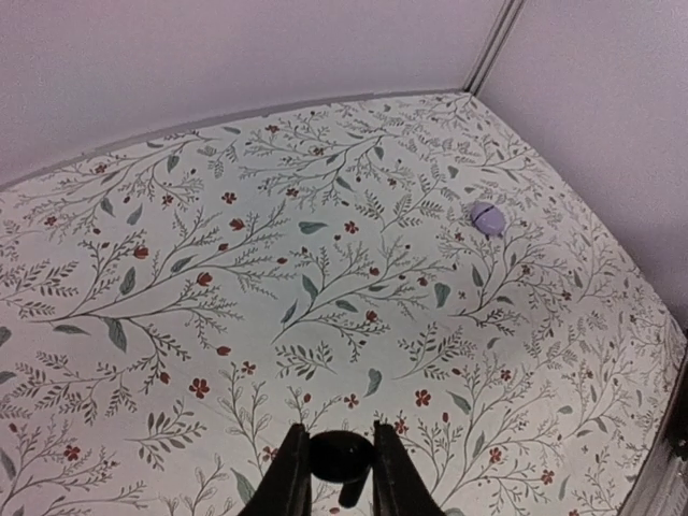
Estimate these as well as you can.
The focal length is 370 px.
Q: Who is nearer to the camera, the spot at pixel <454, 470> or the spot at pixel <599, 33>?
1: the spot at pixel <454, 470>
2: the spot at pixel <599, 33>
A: 1
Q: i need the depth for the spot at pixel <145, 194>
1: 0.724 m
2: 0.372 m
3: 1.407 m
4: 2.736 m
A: 2
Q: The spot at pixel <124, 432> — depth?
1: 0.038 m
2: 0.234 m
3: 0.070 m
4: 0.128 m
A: 2
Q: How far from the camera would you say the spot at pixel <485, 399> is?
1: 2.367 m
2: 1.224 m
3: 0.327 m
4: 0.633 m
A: 3
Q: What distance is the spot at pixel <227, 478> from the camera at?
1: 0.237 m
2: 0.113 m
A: 1
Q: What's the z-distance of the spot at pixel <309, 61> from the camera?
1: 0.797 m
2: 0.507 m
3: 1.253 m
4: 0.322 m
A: 2
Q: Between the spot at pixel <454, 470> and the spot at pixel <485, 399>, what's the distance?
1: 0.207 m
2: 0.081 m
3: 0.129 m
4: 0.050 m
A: 2
